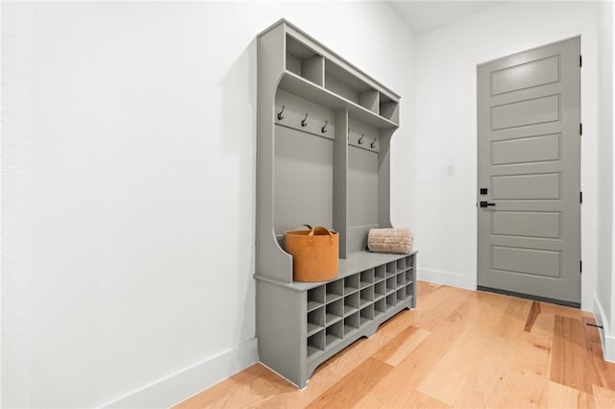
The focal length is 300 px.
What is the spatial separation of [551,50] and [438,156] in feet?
4.23

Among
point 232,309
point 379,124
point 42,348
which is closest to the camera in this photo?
point 42,348

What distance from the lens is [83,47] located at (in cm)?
110

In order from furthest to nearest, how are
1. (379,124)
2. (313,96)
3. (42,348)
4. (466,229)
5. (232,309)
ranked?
(466,229)
(379,124)
(313,96)
(232,309)
(42,348)

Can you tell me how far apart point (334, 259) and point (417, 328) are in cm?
93

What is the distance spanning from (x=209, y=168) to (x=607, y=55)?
97.2 inches

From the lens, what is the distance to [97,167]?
1.14 meters

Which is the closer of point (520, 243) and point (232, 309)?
point (232, 309)

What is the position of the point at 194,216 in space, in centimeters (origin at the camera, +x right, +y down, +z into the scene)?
(-54, 6, 142)

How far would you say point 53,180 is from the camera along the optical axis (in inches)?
40.9

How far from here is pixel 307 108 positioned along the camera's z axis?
202cm

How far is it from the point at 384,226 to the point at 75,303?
7.23 feet

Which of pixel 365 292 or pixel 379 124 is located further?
pixel 379 124

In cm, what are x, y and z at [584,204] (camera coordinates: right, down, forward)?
(232, 0, 250)

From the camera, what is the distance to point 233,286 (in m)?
1.57

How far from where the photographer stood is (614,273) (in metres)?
1.65

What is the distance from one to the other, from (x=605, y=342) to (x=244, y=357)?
205cm

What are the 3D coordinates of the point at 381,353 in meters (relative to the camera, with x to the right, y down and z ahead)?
(0.43, 0.87, 1.74)

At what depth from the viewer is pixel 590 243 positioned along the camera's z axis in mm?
2486

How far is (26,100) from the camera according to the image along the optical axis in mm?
423

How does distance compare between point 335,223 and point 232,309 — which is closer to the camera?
point 232,309

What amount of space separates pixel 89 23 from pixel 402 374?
2069 mm

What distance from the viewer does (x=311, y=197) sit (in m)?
2.08
